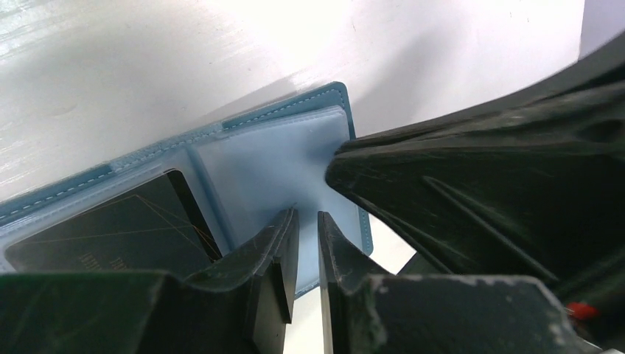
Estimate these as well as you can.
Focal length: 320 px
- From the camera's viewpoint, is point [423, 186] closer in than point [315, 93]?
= yes
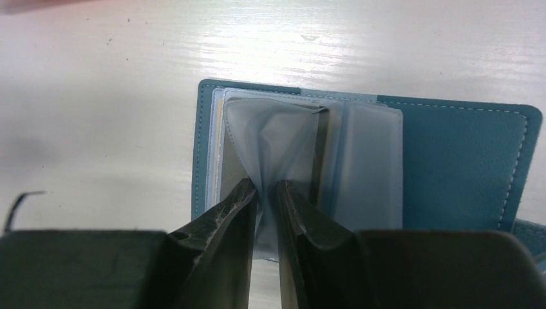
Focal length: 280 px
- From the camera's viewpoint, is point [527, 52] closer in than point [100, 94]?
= yes
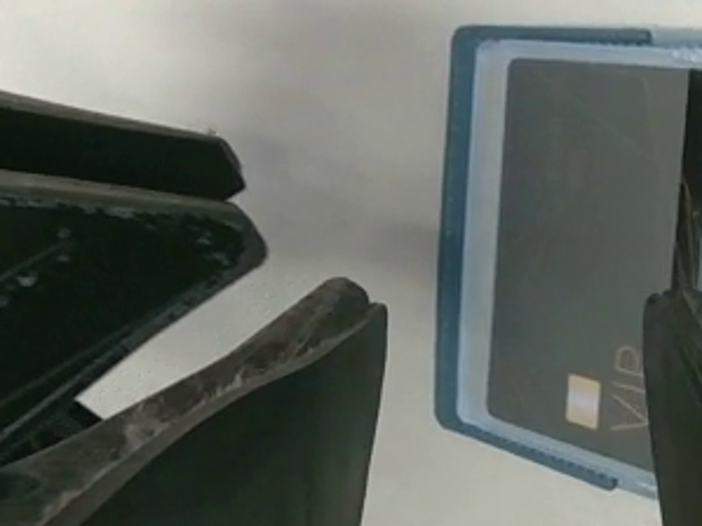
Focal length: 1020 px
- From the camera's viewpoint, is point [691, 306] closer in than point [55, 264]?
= yes
